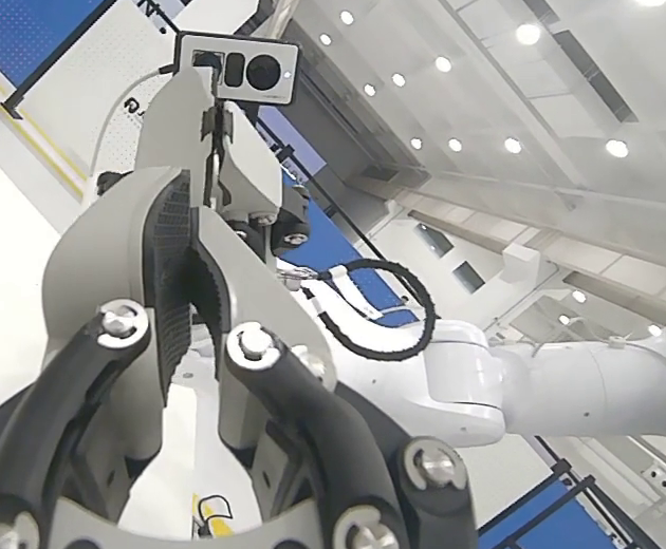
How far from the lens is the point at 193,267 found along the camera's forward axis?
4.49 inches

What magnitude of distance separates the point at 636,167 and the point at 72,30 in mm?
4662

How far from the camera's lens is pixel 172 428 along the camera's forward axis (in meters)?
0.604

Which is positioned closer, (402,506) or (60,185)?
(402,506)

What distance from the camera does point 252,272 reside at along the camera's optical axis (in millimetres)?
110

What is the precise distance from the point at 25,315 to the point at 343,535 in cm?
48.0

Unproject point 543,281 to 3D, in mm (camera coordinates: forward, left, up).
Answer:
(6142, -2201, -50)

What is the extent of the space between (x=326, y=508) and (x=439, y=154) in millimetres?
6989

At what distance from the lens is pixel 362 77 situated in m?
6.280

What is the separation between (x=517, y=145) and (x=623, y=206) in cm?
111.6

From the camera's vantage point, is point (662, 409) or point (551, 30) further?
point (551, 30)

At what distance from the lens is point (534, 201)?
612.6cm

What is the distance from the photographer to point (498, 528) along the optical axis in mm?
3821

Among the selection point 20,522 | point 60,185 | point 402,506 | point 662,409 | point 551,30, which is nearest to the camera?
point 20,522

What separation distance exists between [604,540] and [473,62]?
12.796ft

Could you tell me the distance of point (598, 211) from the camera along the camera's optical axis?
5472 millimetres

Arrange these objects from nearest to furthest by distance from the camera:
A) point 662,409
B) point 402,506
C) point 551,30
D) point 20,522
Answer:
point 20,522, point 402,506, point 662,409, point 551,30

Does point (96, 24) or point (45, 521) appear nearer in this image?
point (45, 521)

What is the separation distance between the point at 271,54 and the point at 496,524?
4118mm

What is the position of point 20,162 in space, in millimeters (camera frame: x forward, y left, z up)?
(2336, 1623, 581)

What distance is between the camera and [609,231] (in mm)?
5567

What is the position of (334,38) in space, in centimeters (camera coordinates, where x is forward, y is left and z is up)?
(607.4, -6.0, 285.7)

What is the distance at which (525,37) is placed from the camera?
4436mm
